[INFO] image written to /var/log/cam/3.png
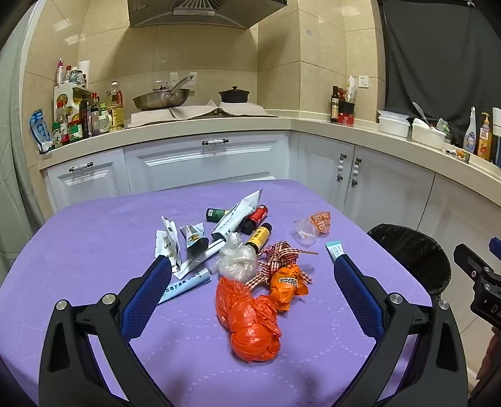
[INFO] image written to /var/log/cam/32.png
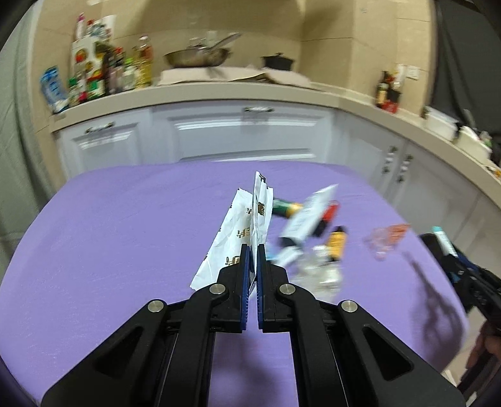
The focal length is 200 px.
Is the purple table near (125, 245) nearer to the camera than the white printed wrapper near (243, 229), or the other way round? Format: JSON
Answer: {"answer": "white printed wrapper"}
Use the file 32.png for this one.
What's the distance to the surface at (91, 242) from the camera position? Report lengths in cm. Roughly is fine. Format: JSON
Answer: {"answer_cm": 23}
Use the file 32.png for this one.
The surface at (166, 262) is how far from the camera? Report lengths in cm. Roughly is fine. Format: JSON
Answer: {"answer_cm": 22}
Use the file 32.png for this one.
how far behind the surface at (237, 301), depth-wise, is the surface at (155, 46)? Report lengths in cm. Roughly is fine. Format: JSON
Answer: {"answer_cm": 71}
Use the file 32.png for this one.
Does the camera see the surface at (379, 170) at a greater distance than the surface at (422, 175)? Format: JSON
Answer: {"answer": true}
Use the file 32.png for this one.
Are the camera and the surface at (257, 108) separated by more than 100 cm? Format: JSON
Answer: {"answer": false}
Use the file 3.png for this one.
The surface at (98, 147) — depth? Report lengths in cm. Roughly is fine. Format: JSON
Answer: {"answer_cm": 58}
